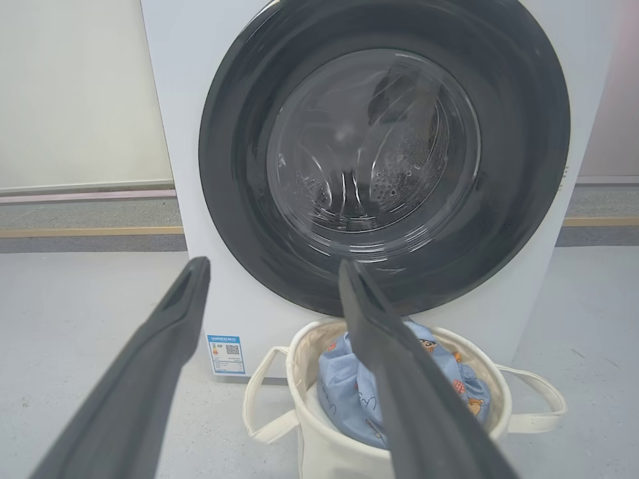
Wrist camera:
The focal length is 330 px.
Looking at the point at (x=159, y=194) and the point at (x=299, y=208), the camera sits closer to the point at (x=299, y=208).
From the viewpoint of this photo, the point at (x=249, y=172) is 48 centimeters away.
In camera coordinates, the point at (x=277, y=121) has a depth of 46 centimeters.
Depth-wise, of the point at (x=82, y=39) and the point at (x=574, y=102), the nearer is the point at (x=574, y=102).
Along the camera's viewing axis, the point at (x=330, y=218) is 55 centimeters out.
